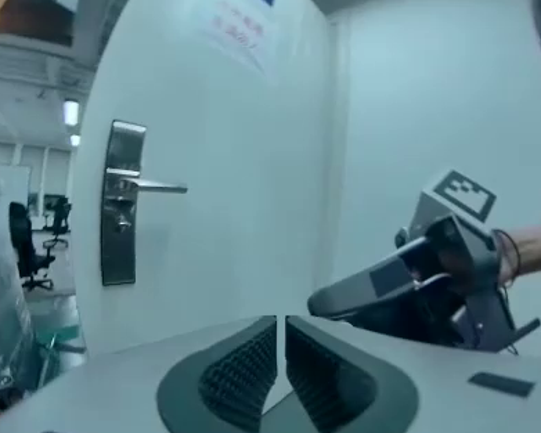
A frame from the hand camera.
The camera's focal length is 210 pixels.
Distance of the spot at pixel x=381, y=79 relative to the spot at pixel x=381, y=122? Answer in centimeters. 22.4
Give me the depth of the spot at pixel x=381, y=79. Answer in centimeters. 79.1
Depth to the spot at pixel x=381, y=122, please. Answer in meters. 0.803
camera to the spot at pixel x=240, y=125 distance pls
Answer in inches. 22.6
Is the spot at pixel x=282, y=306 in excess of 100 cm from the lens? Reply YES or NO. NO
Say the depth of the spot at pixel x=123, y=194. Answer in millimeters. 378
